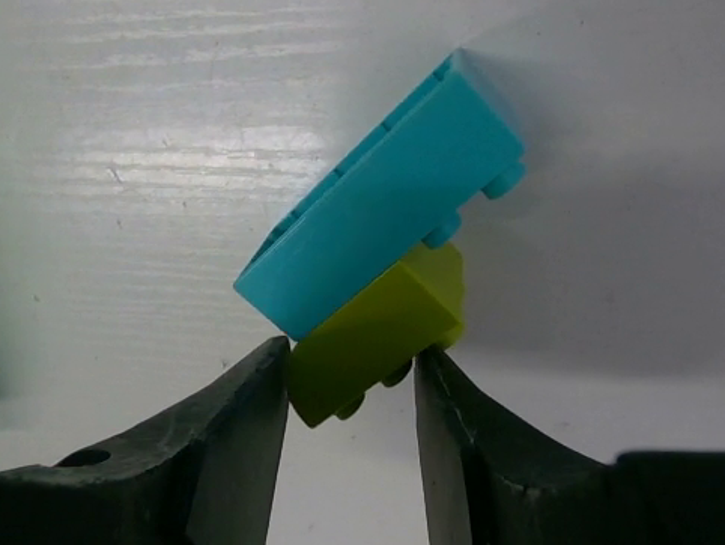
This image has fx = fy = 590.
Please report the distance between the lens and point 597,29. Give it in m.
0.121m
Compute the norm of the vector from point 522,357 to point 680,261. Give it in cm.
4.6cm
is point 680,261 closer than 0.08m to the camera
No
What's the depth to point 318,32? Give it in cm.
13.0cm
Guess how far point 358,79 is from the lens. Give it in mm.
133mm
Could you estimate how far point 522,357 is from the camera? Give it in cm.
15.9cm
